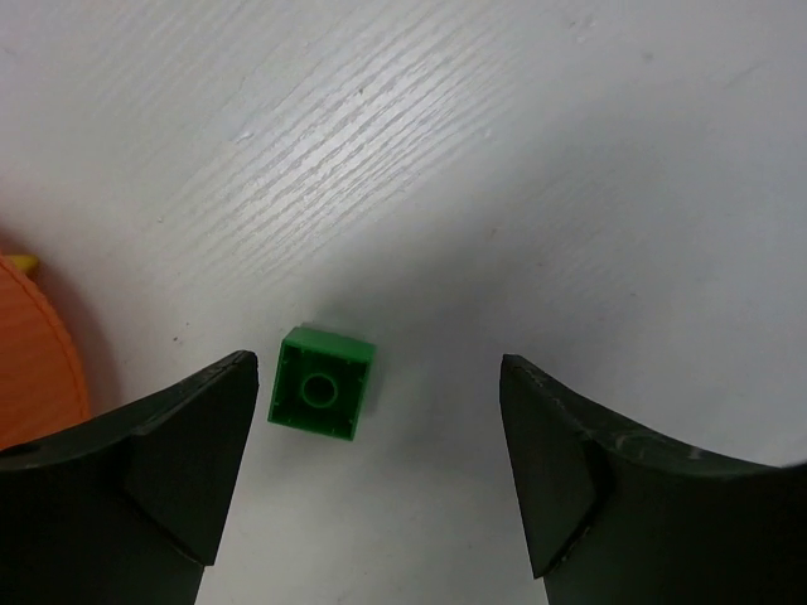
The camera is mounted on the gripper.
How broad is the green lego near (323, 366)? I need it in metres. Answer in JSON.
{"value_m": 0.031}
